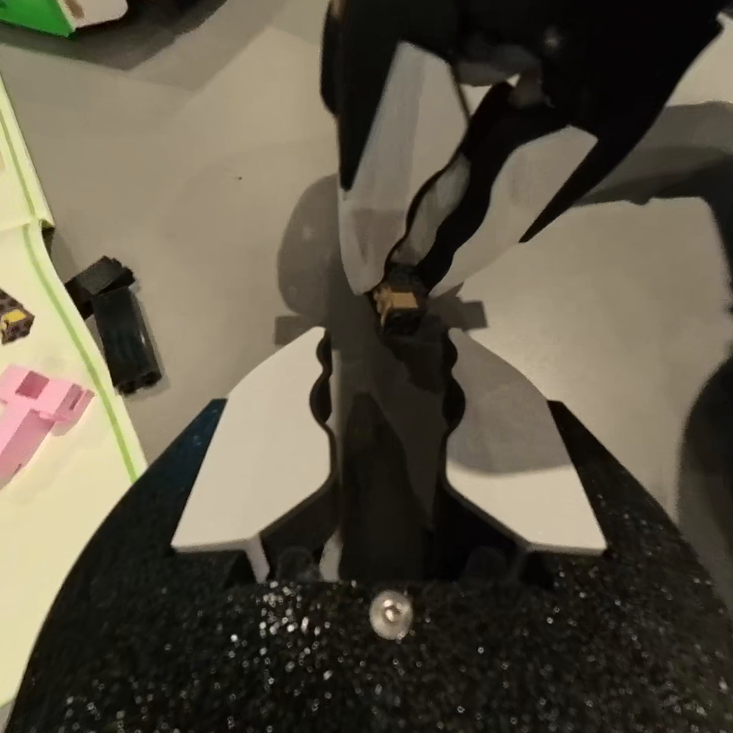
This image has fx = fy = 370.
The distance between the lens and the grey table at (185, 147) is 22.9 centimeters.
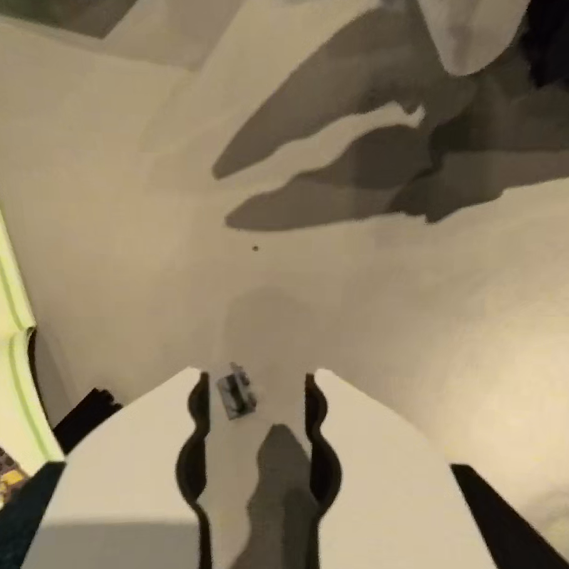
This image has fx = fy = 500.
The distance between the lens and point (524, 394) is 17.5 centimeters.
